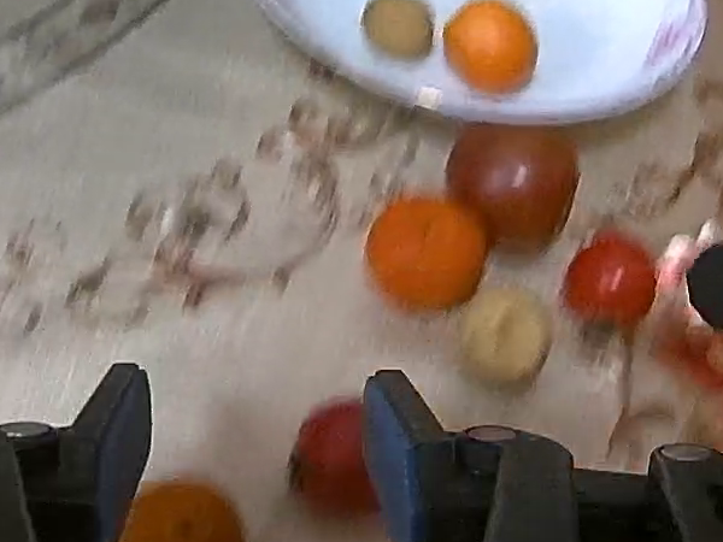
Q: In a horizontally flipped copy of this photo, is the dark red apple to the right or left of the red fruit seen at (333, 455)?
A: Left
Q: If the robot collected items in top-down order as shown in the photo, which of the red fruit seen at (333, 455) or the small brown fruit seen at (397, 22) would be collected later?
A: The red fruit
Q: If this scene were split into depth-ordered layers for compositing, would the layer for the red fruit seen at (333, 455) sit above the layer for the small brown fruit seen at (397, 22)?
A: Yes
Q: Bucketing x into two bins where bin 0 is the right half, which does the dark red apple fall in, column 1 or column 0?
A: Column 0
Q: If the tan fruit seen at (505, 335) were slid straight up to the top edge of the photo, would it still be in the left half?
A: No
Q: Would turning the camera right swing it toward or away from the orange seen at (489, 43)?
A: Toward
